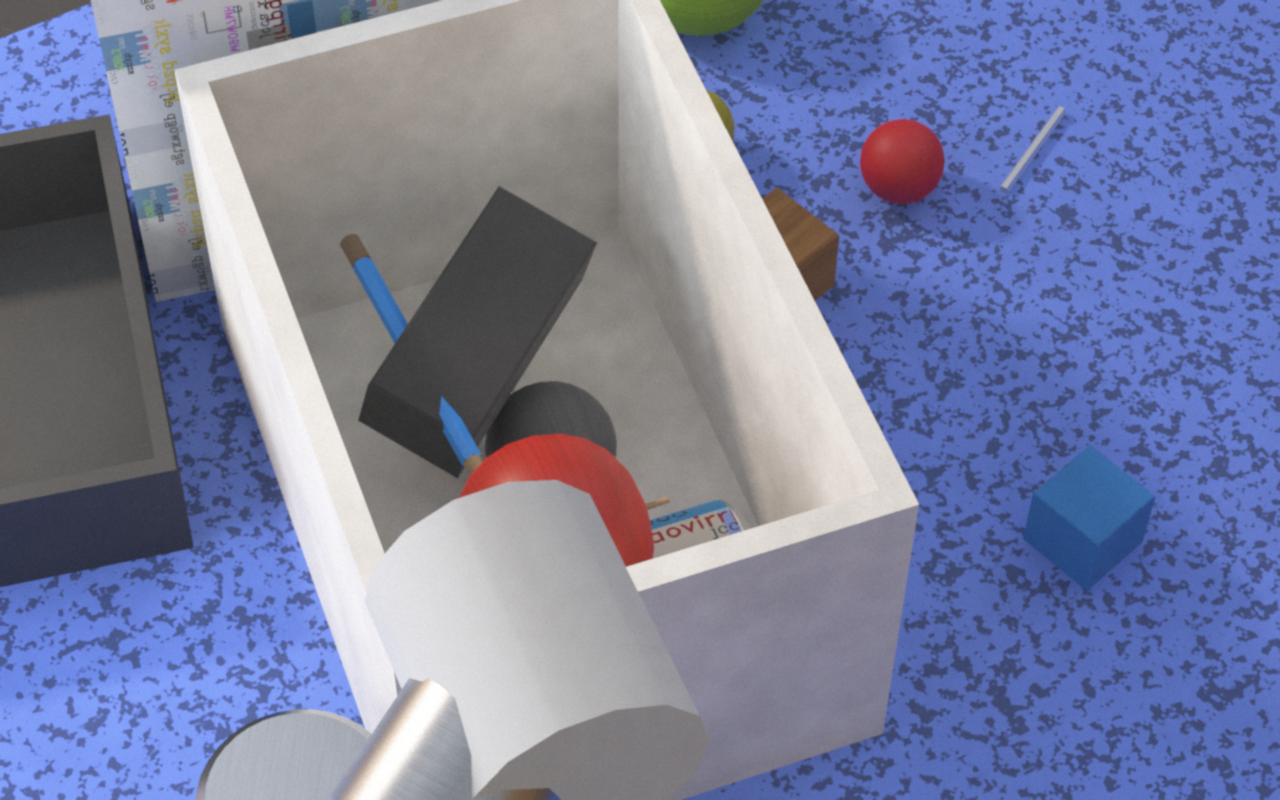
The ball at (902, 161) appears at a camera distance of 1.3 m.
In the real scene, the surface at (495, 110) and the ball at (902, 161) are separated by 0.2 m, point to point.
Looking through the camera, the block at (477, 328) is about 1.2 m away.
The distance of the surface at (898, 585) from the block at (477, 328) is about 0.2 m.
Comparing the surface at (781, 30) with the surface at (129, 512), the object at greater depth is the surface at (781, 30).
